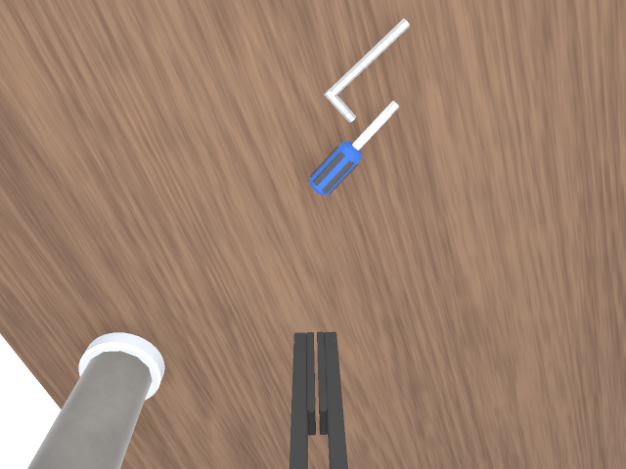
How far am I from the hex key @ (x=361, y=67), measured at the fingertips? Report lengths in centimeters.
Distance is 31.3 centimeters.
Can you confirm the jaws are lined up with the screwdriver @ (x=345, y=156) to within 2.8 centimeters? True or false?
False.
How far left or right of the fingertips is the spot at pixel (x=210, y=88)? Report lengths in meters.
Close to 0.086 meters to the left.
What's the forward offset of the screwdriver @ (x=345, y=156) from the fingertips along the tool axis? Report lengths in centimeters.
Roughly 29.0 centimeters.
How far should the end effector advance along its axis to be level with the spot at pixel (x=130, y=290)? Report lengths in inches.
12.1 inches along the approach axis.
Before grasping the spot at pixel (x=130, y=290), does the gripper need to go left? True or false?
True.
